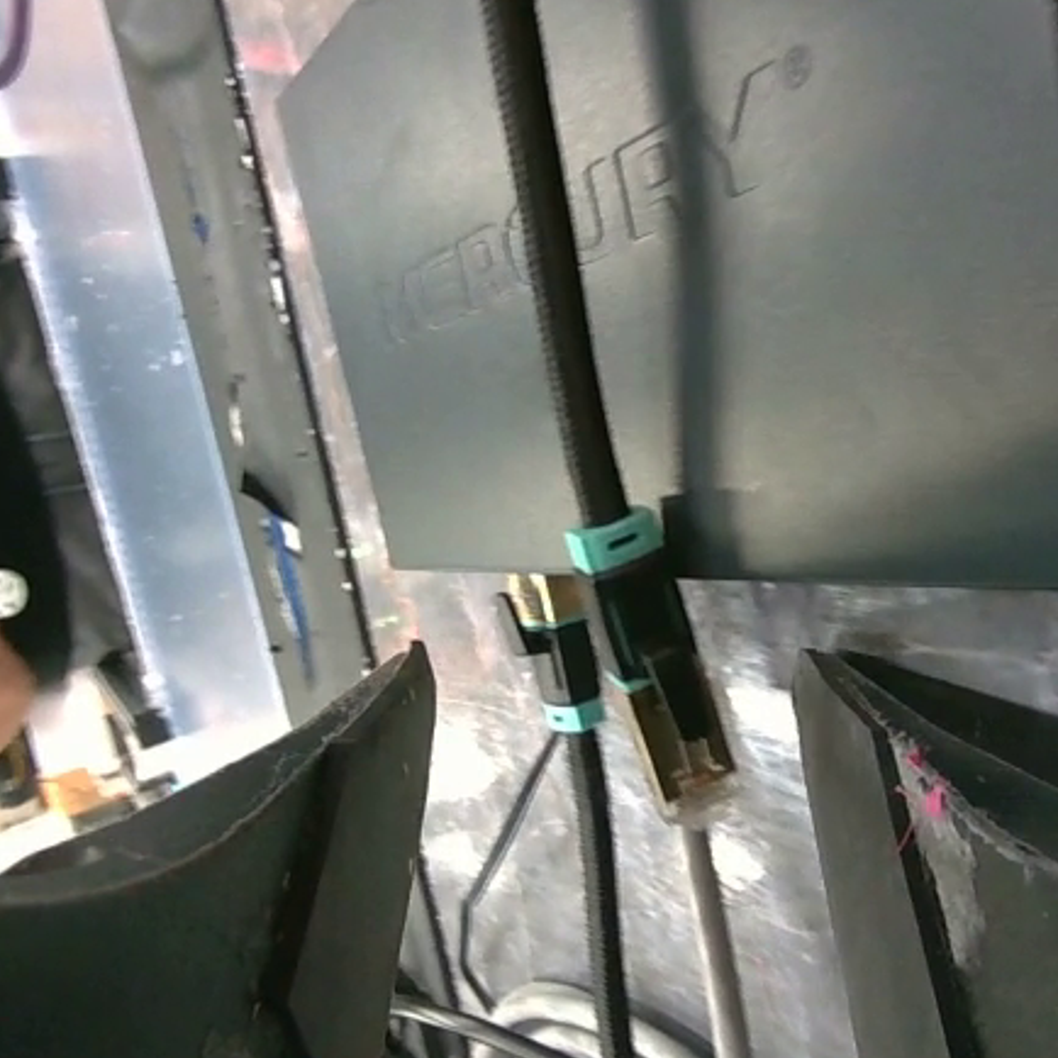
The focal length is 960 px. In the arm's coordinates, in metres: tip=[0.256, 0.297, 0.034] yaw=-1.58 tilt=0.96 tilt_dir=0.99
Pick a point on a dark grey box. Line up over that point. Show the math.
Dark grey box: at (891, 196)
Going straight down, the gripper lands at: (742, 629)
Error right in the picture ≈ 0.044 m
Error up in the picture ≈ 0.073 m
Picture right, in the arm's axes = (cos(yaw), sin(yaw)) = (cos(-1.58), sin(-1.58)) = (-0.009, -1.000)
Picture up, in the arm's axes = (-sin(yaw), cos(yaw)) = (1.000, -0.009)
Move = error right × picture right + error up × picture up = 0.044 × (-0.009, -1.000) + 0.073 × (1.000, -0.009) = (0.073, -0.045) m
New position = tip + move = (0.256, 0.297) + (0.073, -0.045) = (0.329, 0.252) m
Distance to move = √(0.073² + (-0.045)²) = 0.086 m
Lined up already (within 0.02 m)? 0.086 ≥ 0.02, so no
